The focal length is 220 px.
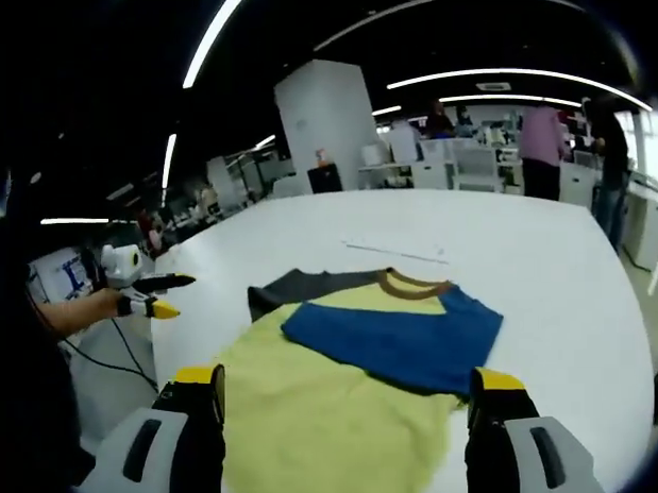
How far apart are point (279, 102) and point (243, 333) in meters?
3.75

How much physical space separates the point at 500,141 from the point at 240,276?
6.03 metres

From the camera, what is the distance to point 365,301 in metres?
0.37

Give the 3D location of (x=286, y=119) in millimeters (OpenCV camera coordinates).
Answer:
(-695, -2030, 3143)

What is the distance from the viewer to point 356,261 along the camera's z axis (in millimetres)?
511

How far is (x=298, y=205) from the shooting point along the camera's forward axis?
4.451 feet

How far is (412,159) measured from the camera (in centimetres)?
227.9

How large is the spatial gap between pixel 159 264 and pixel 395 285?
1503mm

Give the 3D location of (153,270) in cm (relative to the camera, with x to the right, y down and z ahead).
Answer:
(-111.8, 12.0, 111.0)

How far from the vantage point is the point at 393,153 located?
7.806 feet

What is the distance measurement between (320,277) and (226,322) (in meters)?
0.23

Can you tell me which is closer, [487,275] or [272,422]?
[272,422]

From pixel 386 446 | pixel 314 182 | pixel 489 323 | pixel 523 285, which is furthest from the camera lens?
pixel 314 182

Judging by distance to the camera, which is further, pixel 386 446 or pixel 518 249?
pixel 518 249

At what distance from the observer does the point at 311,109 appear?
2.77m

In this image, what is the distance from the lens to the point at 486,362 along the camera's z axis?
0.630 ft

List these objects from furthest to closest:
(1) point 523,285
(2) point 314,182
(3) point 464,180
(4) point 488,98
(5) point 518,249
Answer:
(4) point 488,98 → (2) point 314,182 → (3) point 464,180 → (5) point 518,249 → (1) point 523,285

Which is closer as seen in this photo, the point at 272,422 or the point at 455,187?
the point at 272,422

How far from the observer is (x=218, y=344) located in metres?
0.36

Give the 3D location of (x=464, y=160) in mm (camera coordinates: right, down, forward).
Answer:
(1308, -882, 1832)

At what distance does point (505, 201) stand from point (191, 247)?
1.68 meters

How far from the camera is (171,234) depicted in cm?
429.1

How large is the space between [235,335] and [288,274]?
0.660ft
